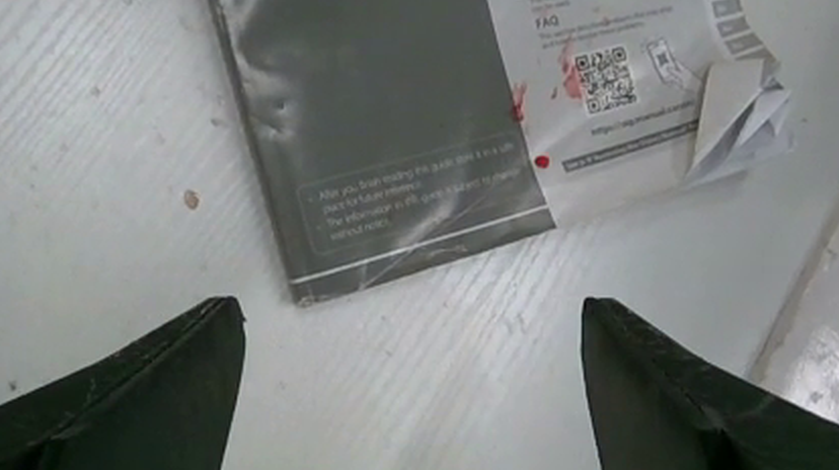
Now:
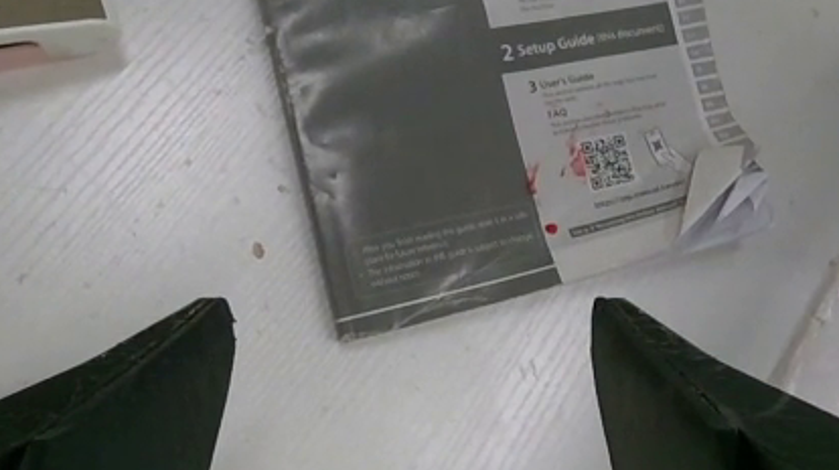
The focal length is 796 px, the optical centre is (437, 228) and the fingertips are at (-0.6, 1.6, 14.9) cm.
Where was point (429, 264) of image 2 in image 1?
[399, 210]
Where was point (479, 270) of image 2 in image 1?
[458, 215]
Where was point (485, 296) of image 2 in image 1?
[465, 246]
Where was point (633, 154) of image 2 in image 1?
[635, 71]
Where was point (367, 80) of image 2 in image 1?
out of view
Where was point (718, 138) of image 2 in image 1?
[731, 50]
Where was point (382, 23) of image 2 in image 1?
out of view
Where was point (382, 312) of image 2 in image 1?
[345, 270]
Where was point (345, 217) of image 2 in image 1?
[296, 156]
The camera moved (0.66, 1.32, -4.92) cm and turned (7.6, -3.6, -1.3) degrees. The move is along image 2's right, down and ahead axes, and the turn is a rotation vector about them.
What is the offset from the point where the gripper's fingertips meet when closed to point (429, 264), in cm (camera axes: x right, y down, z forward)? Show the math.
In image 1: (399, 210)
Lens distortion: small
Corrected for the turn = (399, 210) rotated by (-7.6, 3.6, 1.3) degrees = (448, 316)
Shift in y = 316 − 264 = 52 px
Pixels from centre = 316 − 228 = 88 px
Depth = (focal length × move down − pixels from centre × move ahead) / shift = (796 × 1.32 − 88 × (-4.92)) / 52 = (1050.72 − (-432.96)) / 52 = 1483.68 / 52 = 28.5 cm
Right of the camera = (x − centre x) × depth / focal length = (429 − 437) × 28.5 / 796 = -0.3 cm
Down from the camera = (y − centre y) × depth / focal length = (264 − 228) × 28.5 / 796 = 1.3 cm
From the fingertips = (right, down, depth) − fingertips = (-0.3, 1.3, 28.5) − (-0.6, 1.6, 14.9) = (0.3, -0.3, 13.6) cm
Between the fingers? no
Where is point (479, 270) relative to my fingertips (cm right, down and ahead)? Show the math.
In image 1: (458, 215)
Lens distortion: small
Corrected for the turn = (458, 215) rotated by (-7.6, 3.6, 1.3) degrees = (508, 322)
Shift in y = 322 − 270 = 52 px
Pixels from centre = 322 − 228 = 94 px
Depth = (focal length × move down − pixels from centre × move ahead) / shift = (796 × 1.32 − 94 × (-4.92)) / 52 = (1050.72 − (-462.48)) / 52 = 1513.2 / 52 = 29.1 cm
Right of the camera = (x − centre x) × depth / focal length = (479 − 437) × 29.1 / 796 = 1.5 cm
Down from the camera = (y − centre y) × depth / focal length = (270 − 228) × 29.1 / 796 = 1.5 cm
From the fingertips = (right, down, depth) − fingertips = (1.5, 1.5, 29.1) − (-0.6, 1.6, 14.9) = (2.1, -0.1, 14.2) cm
Between the fingers? no
